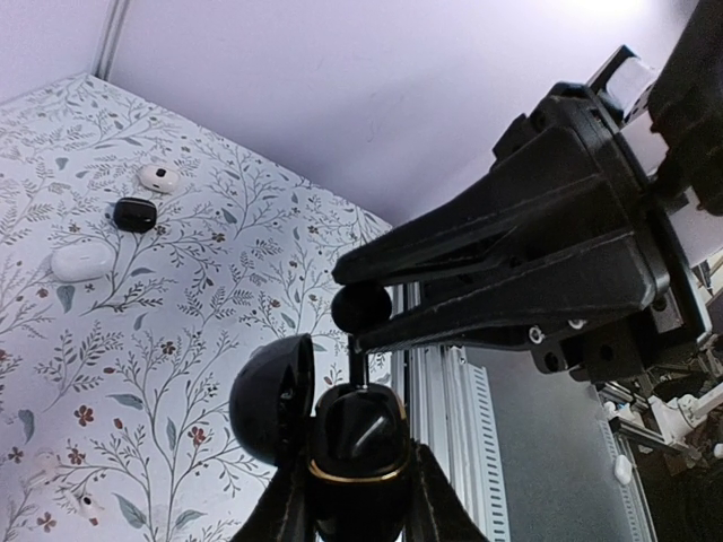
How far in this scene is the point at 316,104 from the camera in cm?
65.8

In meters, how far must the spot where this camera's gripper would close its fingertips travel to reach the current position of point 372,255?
0.054

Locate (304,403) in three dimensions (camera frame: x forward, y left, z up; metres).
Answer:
(0.092, 0.013, -0.035)

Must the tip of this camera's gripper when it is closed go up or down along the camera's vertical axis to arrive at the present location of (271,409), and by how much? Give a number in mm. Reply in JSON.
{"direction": "up", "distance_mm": 19}

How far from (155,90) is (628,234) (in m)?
0.816

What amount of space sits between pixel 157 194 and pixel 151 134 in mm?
162

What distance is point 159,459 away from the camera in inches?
9.79

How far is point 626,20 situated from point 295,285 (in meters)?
0.740

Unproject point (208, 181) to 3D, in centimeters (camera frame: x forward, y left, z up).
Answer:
(53.5, 22.2, 12.6)

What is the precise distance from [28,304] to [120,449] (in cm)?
16.1

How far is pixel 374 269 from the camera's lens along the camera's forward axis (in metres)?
0.096

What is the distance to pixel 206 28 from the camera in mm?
577

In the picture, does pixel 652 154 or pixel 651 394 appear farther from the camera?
pixel 651 394

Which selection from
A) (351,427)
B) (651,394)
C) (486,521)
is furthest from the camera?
(651,394)

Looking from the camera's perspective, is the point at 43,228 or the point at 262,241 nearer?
the point at 43,228

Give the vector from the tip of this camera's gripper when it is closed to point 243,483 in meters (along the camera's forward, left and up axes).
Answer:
(0.177, 0.094, -0.126)

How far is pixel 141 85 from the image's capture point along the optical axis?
64.1 cm

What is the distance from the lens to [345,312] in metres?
0.100

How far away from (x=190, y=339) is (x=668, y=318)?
36.4 centimetres

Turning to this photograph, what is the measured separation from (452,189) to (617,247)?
67.6cm

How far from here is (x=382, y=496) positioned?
2.73 inches

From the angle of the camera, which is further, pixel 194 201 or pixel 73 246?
pixel 194 201

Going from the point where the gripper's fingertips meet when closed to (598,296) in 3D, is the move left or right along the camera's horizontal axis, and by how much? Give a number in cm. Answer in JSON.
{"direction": "right", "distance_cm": 6.0}

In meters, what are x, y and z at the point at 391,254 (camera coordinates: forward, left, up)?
(0.095, -0.008, 0.003)

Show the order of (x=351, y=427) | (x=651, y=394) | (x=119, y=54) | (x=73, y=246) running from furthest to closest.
1. (x=651, y=394)
2. (x=119, y=54)
3. (x=73, y=246)
4. (x=351, y=427)

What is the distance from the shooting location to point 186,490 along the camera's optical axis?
0.243 m

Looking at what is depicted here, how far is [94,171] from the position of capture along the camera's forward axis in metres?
0.420
